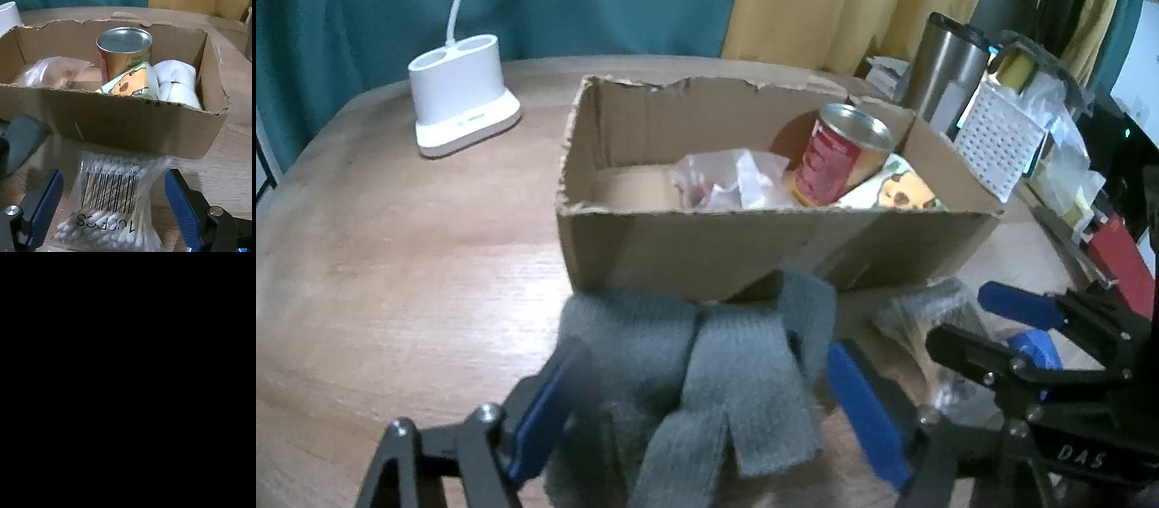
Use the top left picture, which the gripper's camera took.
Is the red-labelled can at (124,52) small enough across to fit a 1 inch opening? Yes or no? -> no
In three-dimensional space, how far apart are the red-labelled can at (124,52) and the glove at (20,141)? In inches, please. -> about 4.7 inches
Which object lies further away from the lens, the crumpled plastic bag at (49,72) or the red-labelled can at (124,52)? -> the crumpled plastic bag
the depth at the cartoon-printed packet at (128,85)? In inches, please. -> about 6.1 inches
